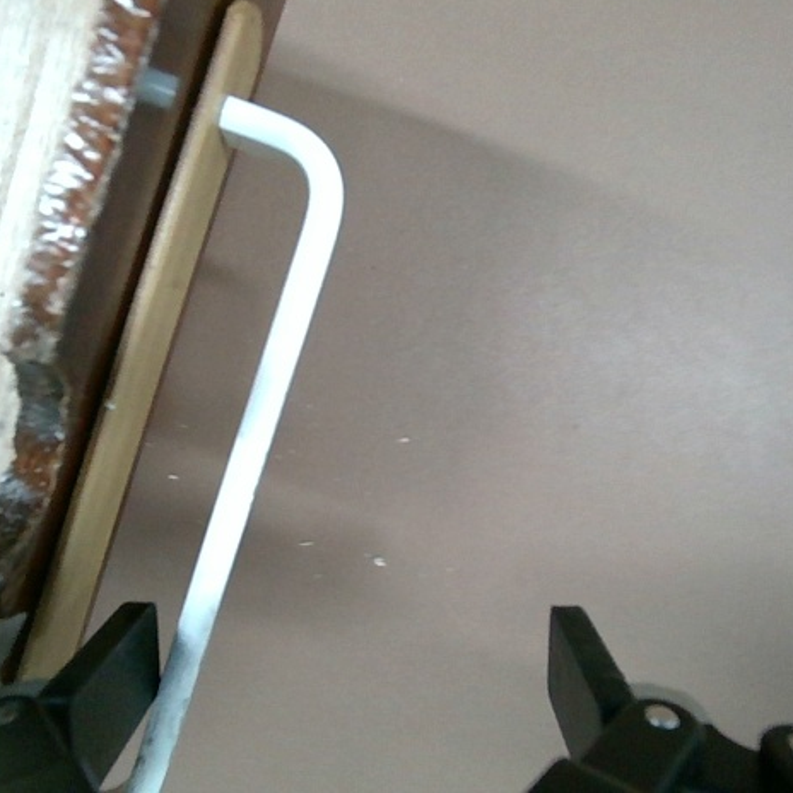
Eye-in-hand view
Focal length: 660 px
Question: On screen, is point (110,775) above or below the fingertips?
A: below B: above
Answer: A

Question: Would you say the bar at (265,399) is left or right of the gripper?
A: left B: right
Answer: A

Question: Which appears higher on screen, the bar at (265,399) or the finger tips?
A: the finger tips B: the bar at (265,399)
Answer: B

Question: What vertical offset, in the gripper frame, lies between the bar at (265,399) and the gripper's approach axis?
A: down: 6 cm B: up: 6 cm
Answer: B

